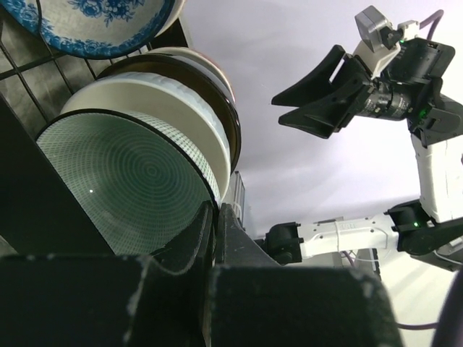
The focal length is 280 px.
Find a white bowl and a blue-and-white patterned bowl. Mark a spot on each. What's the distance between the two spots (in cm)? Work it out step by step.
White bowl: at (156, 95), depth ≈ 16.4 cm
Blue-and-white patterned bowl: at (94, 29), depth ≈ 21.1 cm
Gap across the image ≈ 8.7 cm
Depth gap = 21.1 - 16.4 = 4.7 cm
Straight-line distance = √(gap across the image² + depth gap²) = √(8.7² + 4.7²) = 9.9 cm
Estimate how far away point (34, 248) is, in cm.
13.8
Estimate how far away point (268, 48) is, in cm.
67.0
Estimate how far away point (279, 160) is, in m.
0.848
